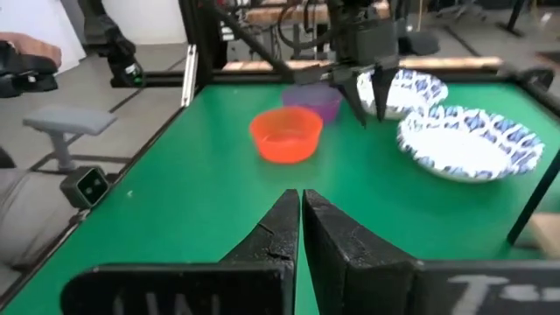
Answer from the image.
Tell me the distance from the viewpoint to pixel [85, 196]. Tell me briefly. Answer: Its depth is about 0.405 m.
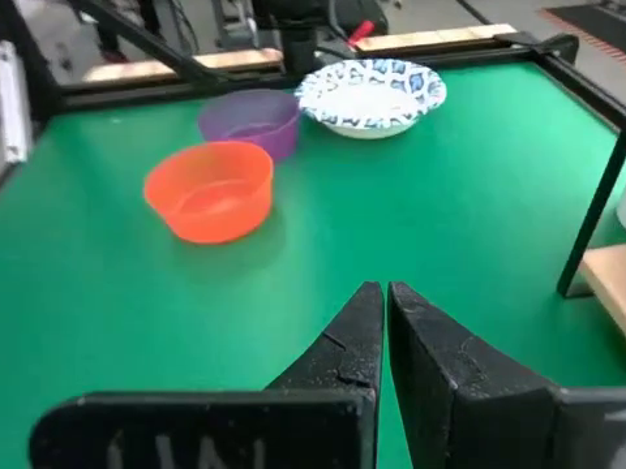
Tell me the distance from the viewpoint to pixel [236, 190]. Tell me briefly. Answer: Its depth is about 0.481 m.
